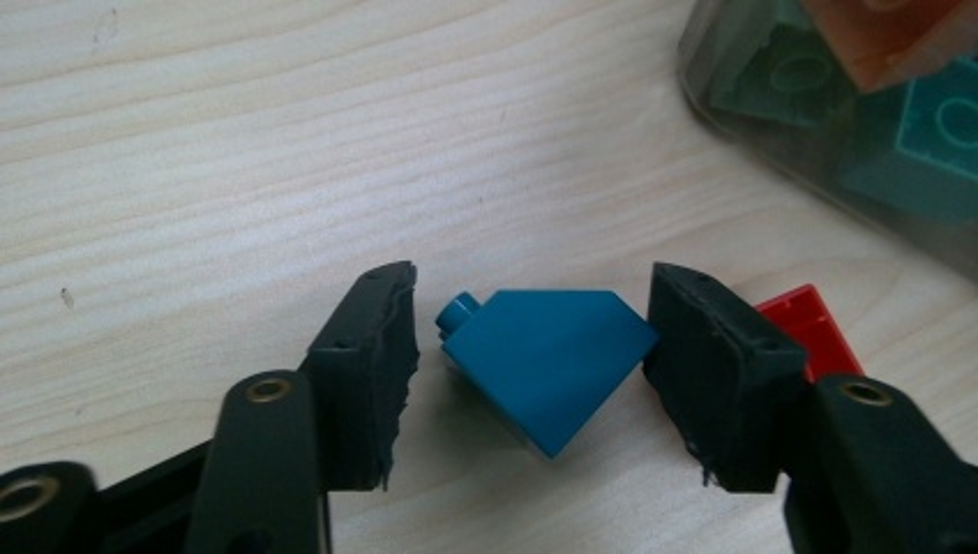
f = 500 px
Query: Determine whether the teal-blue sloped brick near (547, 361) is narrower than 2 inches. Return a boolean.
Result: True
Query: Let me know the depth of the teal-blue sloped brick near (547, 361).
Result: 3.2 inches
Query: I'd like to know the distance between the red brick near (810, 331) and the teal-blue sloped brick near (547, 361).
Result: 2.6 inches
